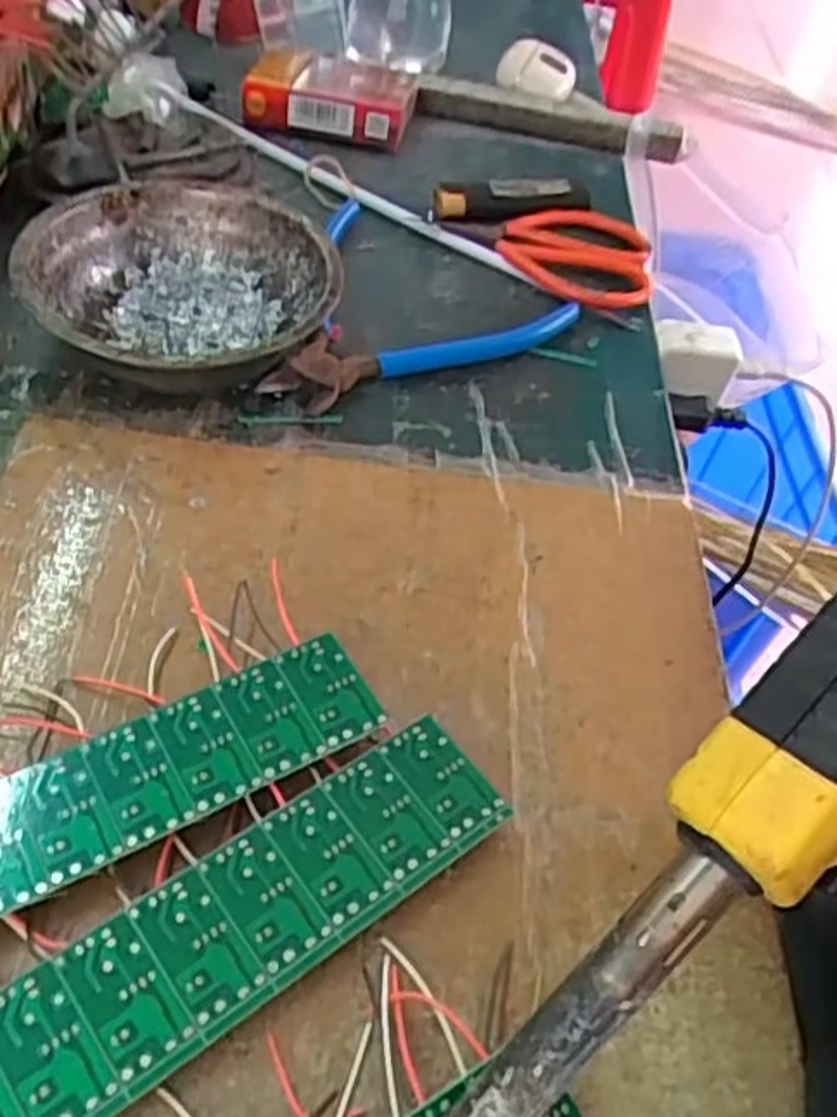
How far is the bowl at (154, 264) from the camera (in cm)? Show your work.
Edge pixels: (8, 277), (342, 277)
Actual size: about 13.7 cm
Size in pixels = 342 - 8 = 334 px
Focal length: about 980 px
Distance = focal length * actual size / size in pixels = 980 * 13.7 / 334 = 40.2 cm
